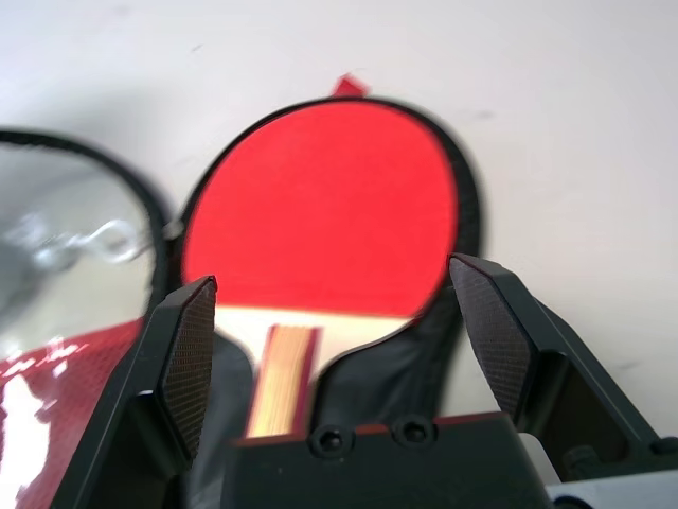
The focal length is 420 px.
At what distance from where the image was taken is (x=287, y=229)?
0.747 ft

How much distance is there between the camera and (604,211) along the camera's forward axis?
0.216 meters

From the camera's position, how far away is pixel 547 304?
7.94 inches

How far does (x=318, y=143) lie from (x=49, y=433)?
0.209m

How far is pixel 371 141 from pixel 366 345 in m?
0.118

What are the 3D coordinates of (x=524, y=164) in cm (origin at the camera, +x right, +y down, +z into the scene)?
(10.8, -5.1, 23.5)

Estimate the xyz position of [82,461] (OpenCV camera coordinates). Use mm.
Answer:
(-40, 33, 66)

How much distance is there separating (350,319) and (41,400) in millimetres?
167

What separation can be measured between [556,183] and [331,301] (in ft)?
0.457

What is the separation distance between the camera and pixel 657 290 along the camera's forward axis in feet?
0.640

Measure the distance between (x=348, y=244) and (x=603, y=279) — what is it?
0.126m

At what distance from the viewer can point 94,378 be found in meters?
0.214

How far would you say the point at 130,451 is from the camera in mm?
74

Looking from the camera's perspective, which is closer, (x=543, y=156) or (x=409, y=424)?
(x=409, y=424)

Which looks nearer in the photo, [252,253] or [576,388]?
[576,388]

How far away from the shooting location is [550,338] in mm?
84

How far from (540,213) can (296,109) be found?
0.160 metres

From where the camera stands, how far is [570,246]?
0.211m

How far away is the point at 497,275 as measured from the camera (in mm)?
105

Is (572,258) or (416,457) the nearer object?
(416,457)

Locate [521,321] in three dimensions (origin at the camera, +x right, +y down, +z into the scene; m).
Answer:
(0.040, 0.014, 0.089)
